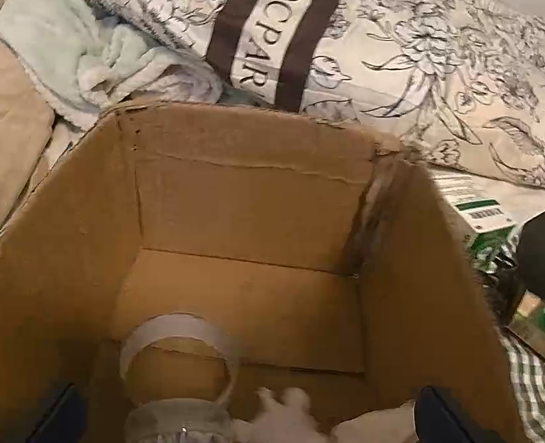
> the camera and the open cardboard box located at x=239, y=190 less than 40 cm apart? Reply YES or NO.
YES
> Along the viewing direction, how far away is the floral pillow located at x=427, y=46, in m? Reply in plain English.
From where the picture was taken, the floral pillow located at x=427, y=46 is about 0.499 m away.
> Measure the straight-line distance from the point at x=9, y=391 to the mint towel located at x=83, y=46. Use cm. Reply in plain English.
distance from the point at x=9, y=391 to the mint towel located at x=83, y=46 is roughly 50.4 cm
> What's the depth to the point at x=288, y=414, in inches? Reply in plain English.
The point at x=288, y=414 has a depth from the camera of 8.9 in.
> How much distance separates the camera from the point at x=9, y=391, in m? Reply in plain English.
The distance between the lens and the point at x=9, y=391 is 0.148 m.
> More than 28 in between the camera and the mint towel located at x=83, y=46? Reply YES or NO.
NO
